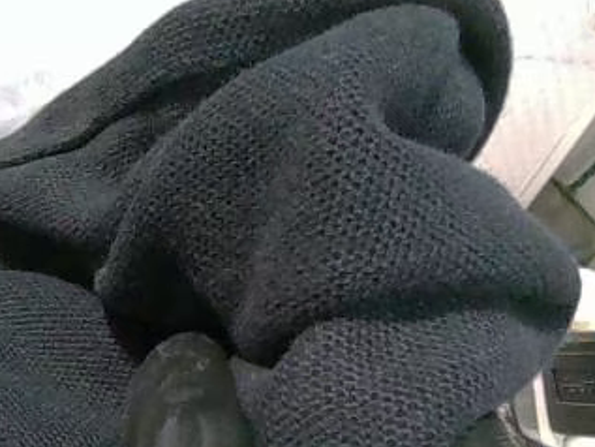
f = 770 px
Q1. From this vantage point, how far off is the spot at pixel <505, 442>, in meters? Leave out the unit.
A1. 0.065

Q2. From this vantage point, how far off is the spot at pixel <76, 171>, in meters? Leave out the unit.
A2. 0.114

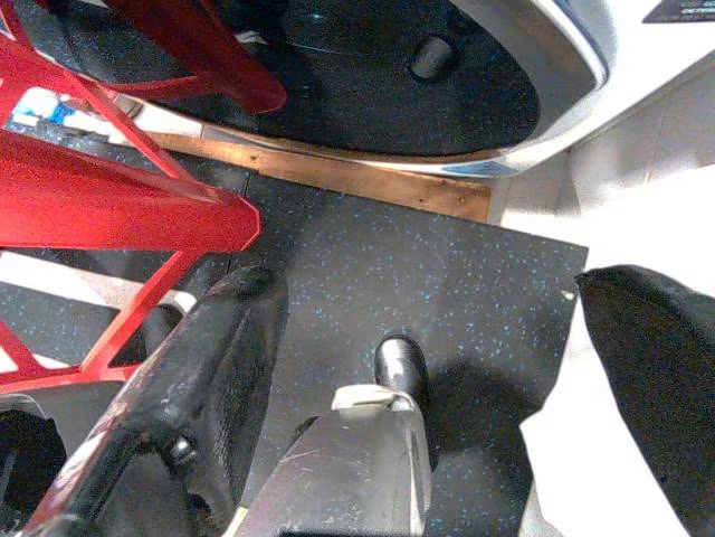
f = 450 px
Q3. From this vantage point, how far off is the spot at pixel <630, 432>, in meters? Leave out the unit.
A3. 0.085

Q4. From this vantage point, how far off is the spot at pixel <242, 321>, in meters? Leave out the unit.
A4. 0.070

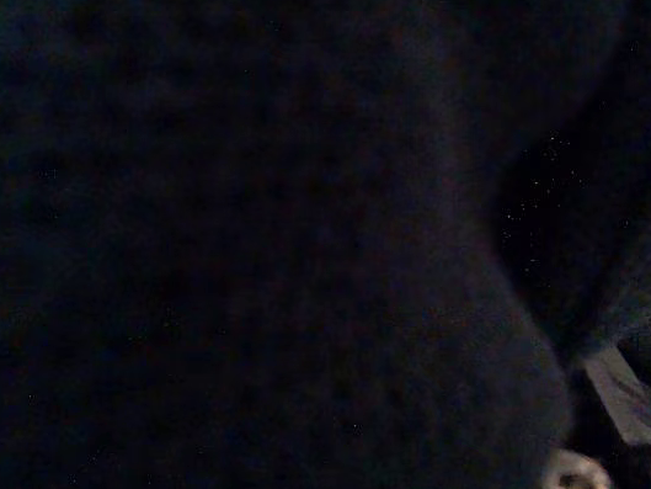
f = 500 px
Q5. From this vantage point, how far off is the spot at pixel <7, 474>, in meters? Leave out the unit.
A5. 0.060

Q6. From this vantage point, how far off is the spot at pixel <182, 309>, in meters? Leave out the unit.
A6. 0.071

